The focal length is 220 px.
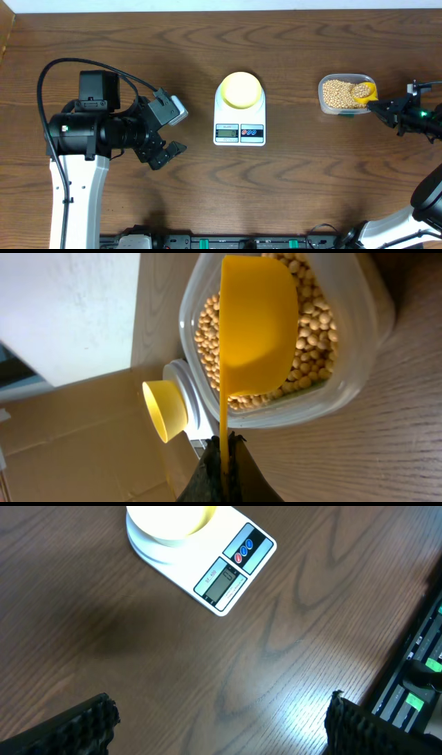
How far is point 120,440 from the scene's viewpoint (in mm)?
1082

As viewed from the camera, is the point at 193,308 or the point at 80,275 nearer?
the point at 193,308

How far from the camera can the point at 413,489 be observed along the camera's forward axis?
0.478 ft

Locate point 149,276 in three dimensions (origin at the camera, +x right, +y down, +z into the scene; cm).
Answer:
(-14.9, -21.4, 48.0)

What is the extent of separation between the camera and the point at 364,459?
16.9cm

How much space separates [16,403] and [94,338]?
0.554m

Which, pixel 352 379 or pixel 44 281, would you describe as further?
pixel 44 281

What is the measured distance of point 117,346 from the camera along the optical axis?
0.882m

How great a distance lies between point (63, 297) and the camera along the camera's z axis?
52.4cm

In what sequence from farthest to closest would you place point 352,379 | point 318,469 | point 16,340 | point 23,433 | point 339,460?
point 23,433
point 16,340
point 318,469
point 339,460
point 352,379

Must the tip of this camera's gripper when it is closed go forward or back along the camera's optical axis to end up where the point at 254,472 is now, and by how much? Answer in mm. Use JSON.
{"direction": "back", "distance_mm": 29}

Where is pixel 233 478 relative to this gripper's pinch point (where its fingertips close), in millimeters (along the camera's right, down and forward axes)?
(4, -4, -28)

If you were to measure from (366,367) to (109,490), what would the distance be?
119.7 cm

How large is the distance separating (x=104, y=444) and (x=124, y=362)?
1.298 ft

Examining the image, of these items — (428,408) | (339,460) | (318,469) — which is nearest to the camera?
(428,408)

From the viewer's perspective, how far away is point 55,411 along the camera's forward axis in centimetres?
101.2

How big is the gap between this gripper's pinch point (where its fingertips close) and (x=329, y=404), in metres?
0.053

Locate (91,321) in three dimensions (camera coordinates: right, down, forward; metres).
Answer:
(-0.377, -0.164, 0.660)

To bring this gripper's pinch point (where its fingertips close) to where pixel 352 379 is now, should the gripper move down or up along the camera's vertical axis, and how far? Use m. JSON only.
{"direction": "up", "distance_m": 0.033}

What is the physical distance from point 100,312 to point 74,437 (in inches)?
26.54

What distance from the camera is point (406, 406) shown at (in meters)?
0.136

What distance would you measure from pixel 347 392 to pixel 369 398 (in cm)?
8.4

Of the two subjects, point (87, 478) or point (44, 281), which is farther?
point (87, 478)

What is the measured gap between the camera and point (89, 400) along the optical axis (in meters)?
1.077

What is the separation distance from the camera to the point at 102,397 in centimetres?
110.1

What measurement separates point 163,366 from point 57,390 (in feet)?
2.483

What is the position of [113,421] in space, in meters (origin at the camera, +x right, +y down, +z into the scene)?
(-0.516, 0.217, 1.093)
